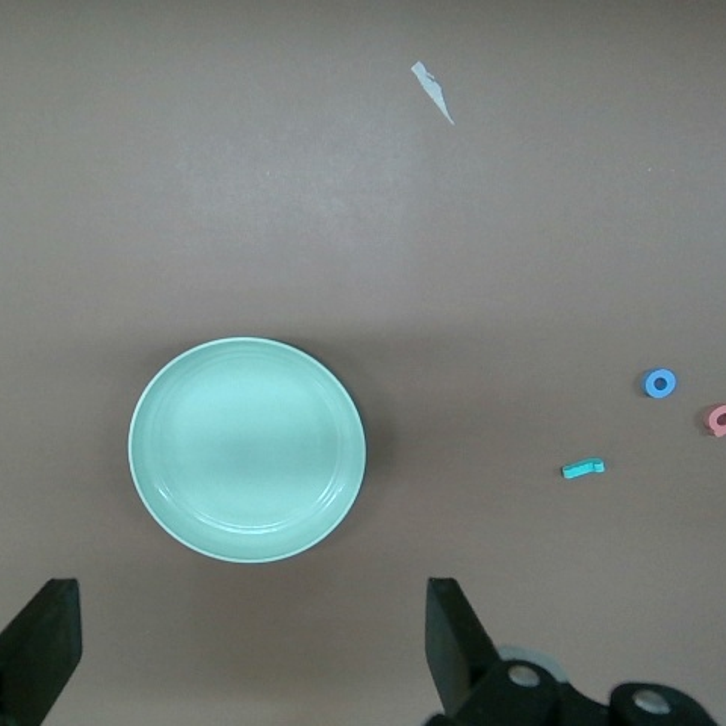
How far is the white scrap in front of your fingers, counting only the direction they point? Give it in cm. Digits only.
31.3
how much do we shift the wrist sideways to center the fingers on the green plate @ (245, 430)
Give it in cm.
3.0 to the left
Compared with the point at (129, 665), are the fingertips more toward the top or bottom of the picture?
top
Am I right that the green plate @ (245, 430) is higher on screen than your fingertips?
yes
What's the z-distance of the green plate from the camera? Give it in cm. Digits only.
50.9
